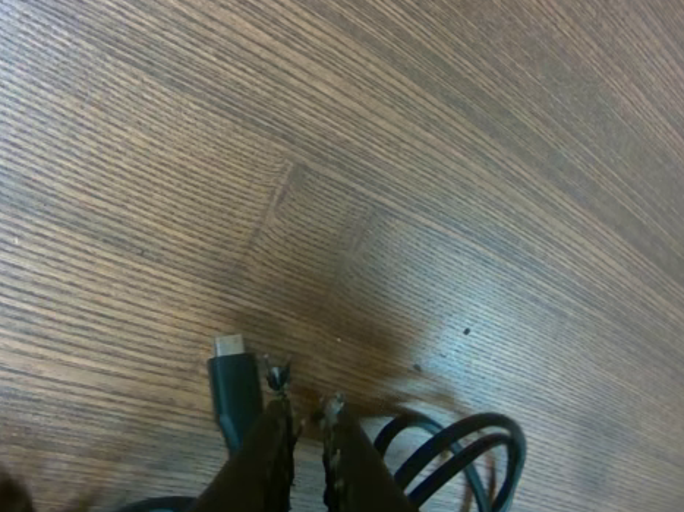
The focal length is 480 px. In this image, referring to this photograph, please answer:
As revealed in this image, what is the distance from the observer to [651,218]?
26.8 cm

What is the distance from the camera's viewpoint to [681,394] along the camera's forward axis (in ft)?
1.050

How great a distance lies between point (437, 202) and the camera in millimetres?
197

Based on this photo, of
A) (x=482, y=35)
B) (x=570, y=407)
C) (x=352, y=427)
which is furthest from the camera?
(x=570, y=407)

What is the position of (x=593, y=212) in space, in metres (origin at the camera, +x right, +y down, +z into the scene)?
(0.126, -0.022, 0.244)

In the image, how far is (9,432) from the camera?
0.136 m

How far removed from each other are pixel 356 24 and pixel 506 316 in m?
0.145

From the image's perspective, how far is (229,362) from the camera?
6.41 inches

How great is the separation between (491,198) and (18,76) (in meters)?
0.177

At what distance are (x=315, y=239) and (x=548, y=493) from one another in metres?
0.212

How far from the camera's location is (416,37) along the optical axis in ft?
0.584

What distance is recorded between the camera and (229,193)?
155 millimetres

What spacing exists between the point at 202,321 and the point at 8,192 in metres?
0.069

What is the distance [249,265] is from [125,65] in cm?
7.3

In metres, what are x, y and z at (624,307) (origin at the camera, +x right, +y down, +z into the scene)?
(0.157, 0.029, 0.272)

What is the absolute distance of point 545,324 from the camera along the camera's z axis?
9.54 inches

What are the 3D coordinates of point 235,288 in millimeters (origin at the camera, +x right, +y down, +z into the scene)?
(-37, 11, 162)

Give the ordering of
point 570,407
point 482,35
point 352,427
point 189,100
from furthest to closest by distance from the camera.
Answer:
point 570,407 → point 482,35 → point 189,100 → point 352,427

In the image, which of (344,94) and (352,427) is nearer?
(352,427)

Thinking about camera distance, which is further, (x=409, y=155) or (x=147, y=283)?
(x=409, y=155)

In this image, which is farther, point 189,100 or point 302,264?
point 302,264

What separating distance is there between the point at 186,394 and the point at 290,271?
5.6 cm

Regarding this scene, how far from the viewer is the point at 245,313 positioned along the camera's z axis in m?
0.166
